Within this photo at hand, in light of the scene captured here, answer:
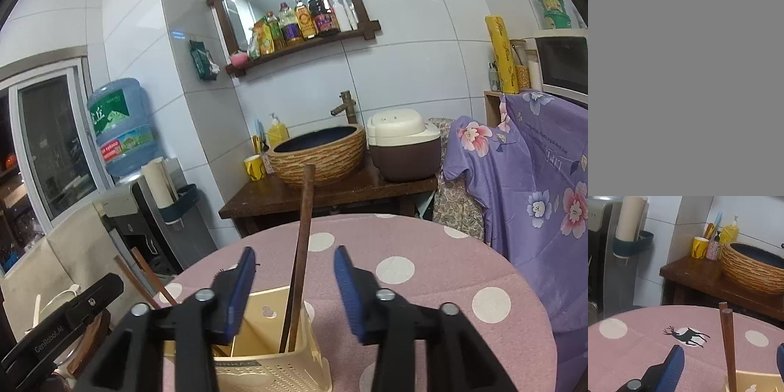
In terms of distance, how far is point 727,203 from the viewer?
1.035 metres

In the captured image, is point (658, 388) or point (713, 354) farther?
point (713, 354)

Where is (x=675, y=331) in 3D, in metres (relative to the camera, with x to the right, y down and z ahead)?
(-0.029, 0.092, 0.470)

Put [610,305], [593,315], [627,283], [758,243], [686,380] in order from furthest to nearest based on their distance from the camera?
1. [758,243]
2. [627,283]
3. [610,305]
4. [593,315]
5. [686,380]

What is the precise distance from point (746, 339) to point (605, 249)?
58.9 centimetres

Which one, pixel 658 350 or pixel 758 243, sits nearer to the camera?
pixel 658 350

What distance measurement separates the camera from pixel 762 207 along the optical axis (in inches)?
37.82

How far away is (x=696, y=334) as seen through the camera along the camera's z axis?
1.545ft

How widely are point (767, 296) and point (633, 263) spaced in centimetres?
64.9

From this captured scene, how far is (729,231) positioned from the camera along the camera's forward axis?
1021mm

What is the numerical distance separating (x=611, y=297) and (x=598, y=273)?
16.3cm

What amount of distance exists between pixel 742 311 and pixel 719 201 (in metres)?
0.701

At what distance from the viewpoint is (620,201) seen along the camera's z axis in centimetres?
62.8

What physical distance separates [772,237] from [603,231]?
893 mm

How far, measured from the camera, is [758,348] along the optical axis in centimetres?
45.8

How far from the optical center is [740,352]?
1.429 ft

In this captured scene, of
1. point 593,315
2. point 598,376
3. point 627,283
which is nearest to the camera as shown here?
point 598,376

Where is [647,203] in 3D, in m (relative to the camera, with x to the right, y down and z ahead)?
(-0.199, -0.414, 0.809)

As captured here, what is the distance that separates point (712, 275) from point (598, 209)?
56.6cm

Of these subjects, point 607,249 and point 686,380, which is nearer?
point 686,380

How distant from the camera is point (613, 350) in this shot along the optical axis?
37.3cm

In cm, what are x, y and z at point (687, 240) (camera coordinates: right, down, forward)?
(-0.2, -27.9, 97.6)

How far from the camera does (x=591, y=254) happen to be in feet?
2.217
